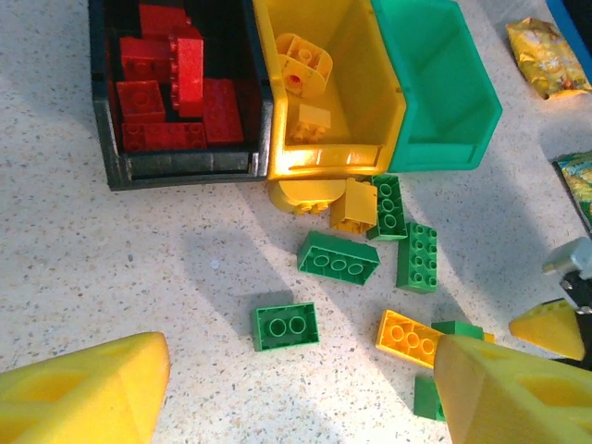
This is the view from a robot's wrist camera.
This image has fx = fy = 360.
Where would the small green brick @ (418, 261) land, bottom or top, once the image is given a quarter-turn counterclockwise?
top
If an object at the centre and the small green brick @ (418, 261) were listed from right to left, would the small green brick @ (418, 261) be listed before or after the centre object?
before
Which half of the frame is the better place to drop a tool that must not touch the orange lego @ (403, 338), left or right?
left
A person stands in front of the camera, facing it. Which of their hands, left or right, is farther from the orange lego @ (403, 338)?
right
